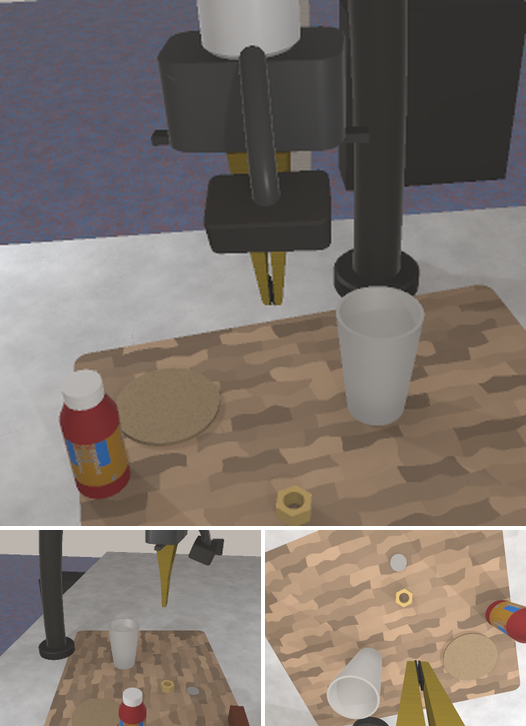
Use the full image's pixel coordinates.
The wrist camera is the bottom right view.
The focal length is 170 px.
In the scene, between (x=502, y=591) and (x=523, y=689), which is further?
(x=523, y=689)

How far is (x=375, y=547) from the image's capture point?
0.26 meters

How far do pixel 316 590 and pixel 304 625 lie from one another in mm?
69

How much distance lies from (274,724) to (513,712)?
524 mm

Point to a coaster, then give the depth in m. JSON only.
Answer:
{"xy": [470, 656], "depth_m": 0.303}

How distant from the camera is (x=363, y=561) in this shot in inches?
10.46

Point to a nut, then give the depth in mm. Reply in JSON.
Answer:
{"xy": [404, 602], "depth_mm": 272}

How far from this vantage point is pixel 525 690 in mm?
323

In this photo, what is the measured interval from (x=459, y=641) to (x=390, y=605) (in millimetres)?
134

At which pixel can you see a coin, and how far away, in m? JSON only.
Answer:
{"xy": [398, 562], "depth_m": 0.261}

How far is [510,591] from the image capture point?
0.27 m

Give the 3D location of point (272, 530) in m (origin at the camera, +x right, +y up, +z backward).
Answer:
(-0.189, 0.150, -0.259)

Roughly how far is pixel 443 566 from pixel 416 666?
0.700 ft

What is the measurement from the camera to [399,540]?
25.3cm

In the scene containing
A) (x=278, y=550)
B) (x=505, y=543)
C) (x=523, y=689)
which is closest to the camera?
(x=505, y=543)

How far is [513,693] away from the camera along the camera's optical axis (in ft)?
1.07

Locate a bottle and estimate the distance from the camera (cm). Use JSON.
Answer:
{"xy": [508, 618], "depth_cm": 22.0}

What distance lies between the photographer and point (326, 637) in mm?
311

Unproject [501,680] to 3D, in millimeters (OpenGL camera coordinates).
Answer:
(199, -98, -319)

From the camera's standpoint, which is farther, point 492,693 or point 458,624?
point 492,693

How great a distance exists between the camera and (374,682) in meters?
0.22

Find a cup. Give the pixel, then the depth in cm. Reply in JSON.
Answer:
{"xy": [355, 691], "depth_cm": 27.5}
